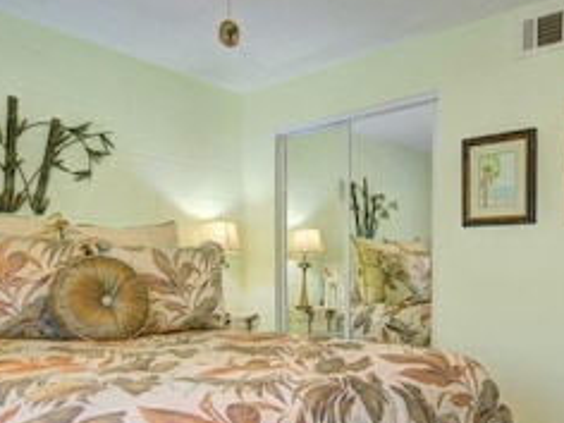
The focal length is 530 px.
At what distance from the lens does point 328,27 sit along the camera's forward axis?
2.72 metres

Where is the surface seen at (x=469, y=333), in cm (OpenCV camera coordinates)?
(95, 62, 248)

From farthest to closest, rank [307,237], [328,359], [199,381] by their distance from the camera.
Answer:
1. [307,237]
2. [328,359]
3. [199,381]

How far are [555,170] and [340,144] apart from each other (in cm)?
128

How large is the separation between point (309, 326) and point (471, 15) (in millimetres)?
1980

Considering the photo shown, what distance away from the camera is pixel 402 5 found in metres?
2.47

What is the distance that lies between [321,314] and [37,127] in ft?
6.04

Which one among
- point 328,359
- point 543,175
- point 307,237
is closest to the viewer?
point 328,359

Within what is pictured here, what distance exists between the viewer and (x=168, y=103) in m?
3.28

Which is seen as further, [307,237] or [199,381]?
[307,237]

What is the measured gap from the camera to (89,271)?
6.30 feet

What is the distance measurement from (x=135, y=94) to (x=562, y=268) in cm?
241

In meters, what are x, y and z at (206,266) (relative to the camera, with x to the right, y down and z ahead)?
(-0.30, 0.25, 2.24)

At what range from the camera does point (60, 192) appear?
2.76 m

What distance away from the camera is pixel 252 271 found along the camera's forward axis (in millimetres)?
3595

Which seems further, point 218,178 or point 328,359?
point 218,178

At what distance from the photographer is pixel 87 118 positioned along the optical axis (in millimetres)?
2911

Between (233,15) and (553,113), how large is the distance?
5.07ft

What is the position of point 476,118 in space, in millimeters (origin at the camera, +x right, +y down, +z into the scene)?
(971, -435, 2541)

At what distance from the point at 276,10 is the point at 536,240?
63.0 inches

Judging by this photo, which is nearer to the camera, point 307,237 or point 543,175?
point 543,175

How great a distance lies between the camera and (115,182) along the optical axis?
2979 millimetres

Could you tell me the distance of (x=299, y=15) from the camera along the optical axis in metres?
2.60
